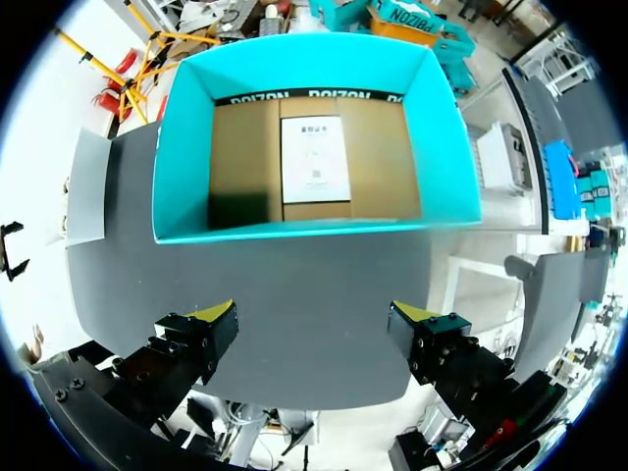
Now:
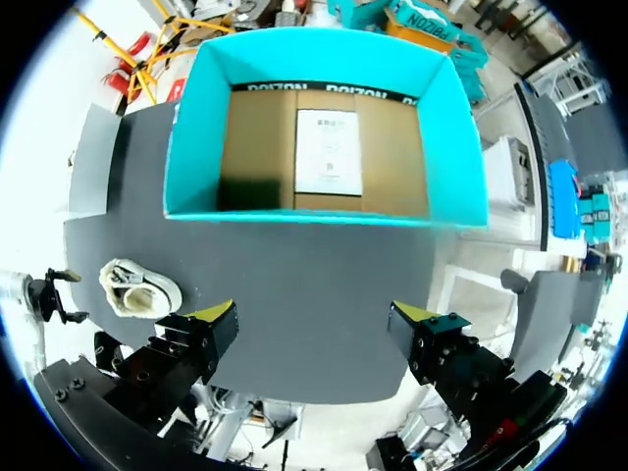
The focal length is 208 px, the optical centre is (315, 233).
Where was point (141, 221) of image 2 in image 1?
[137, 243]
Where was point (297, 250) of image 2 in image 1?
[291, 261]
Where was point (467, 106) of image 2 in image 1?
[452, 98]
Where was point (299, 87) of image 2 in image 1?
[282, 96]
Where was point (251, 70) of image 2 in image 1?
[232, 83]
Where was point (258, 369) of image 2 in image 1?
[264, 380]
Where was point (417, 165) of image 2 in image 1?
[406, 163]
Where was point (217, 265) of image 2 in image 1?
[214, 281]
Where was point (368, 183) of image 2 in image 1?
[356, 187]
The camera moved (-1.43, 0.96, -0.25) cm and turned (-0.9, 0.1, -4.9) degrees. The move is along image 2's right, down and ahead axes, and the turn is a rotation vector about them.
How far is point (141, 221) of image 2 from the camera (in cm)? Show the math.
Same point in image 1: (137, 243)
Lens distortion: too large to triangulate
Estimated depth ≈ 34.4 cm
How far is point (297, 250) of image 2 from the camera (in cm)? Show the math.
Same point in image 1: (291, 261)
Lens distortion: small
Corrected for the turn = (291, 261) rotated by (0.9, -0.1, 4.9) degrees = (289, 256)
Shift in x = 289 − 297 = -8 px, too small to triangulate
Estimated depth ≈ 35.2 cm
